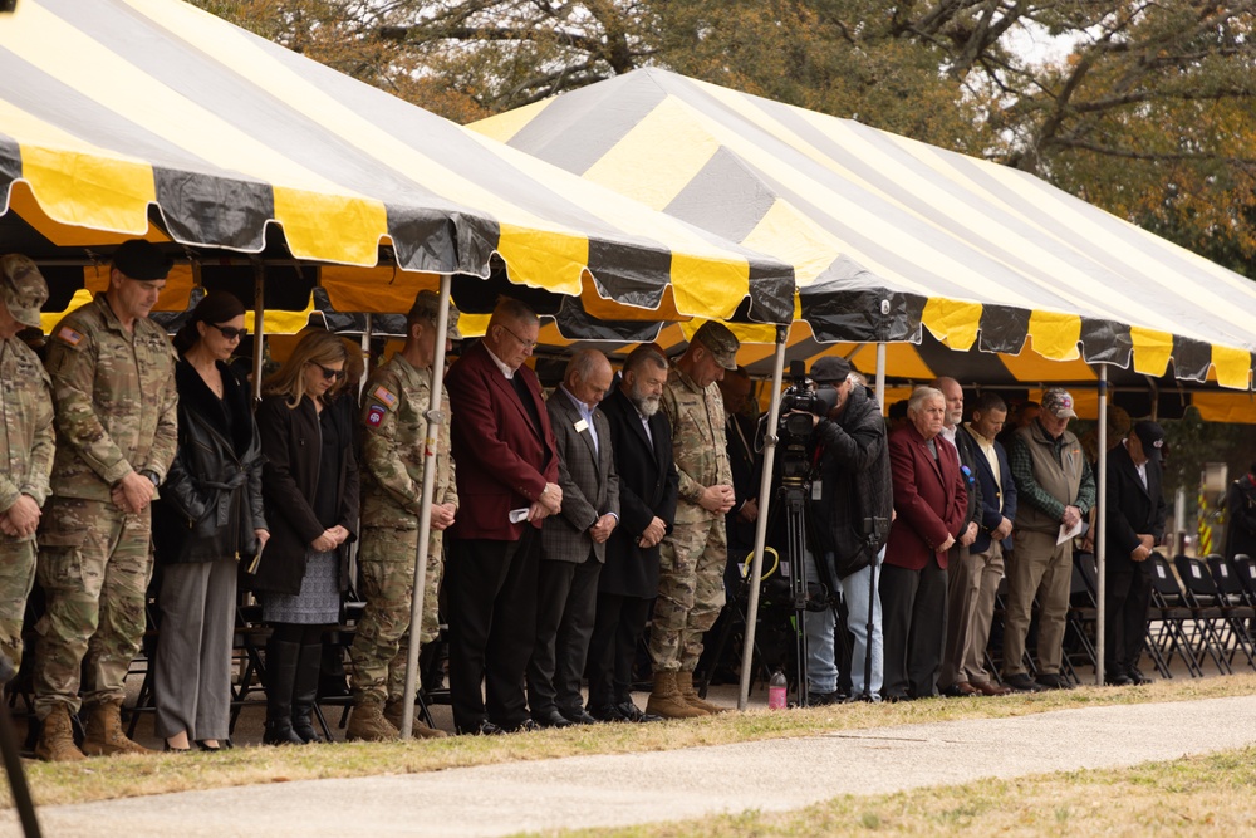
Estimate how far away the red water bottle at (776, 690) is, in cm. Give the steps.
Endpoints: (778, 670), (777, 709)
Physical span: about 20.8 cm
Apparent span = sqrt((778 - 777)^2 + (709 - 670)^2) = 39 px
Focal length: about 3610 px
Distance from the camera = focal length * physical span / apparent span = 3610 * 20.8 / 39 = 1925.3 cm
